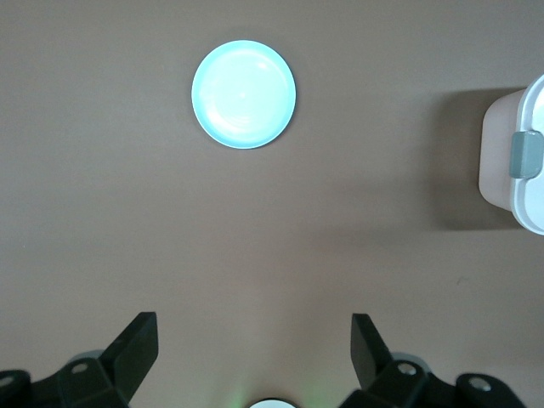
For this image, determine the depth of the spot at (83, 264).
671 mm
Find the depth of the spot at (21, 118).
622 mm
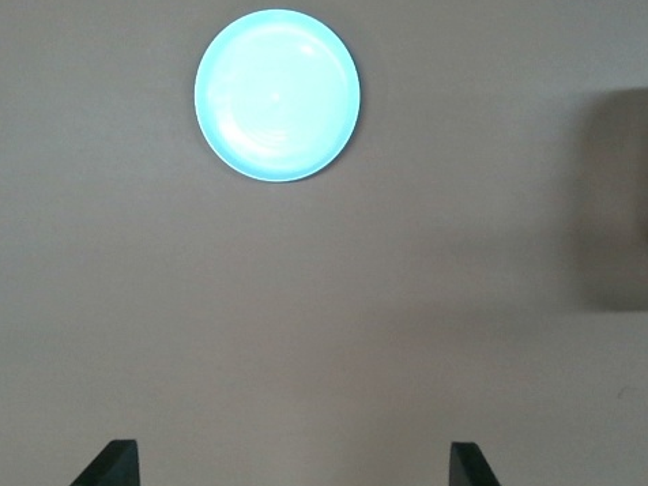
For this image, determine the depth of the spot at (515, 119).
608 mm
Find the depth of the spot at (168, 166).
630 mm
